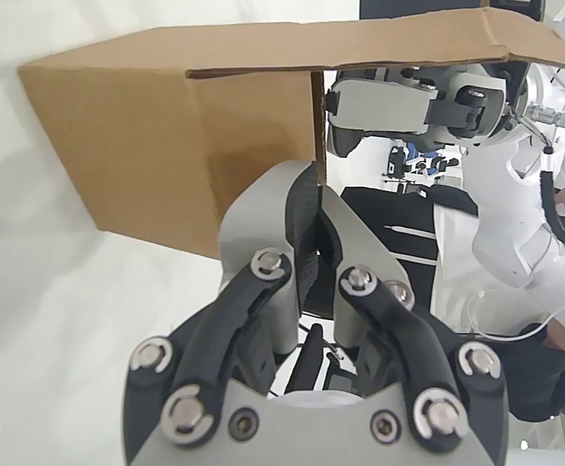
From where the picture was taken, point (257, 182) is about 10.8 cm away.
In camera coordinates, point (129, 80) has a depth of 10.6 cm.
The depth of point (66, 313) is 17.4 cm.
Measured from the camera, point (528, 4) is 16.6 cm away.
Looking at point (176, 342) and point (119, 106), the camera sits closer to point (176, 342).
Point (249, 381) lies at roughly 8.2 cm from the camera.
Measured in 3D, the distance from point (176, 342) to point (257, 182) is 5.2 cm.
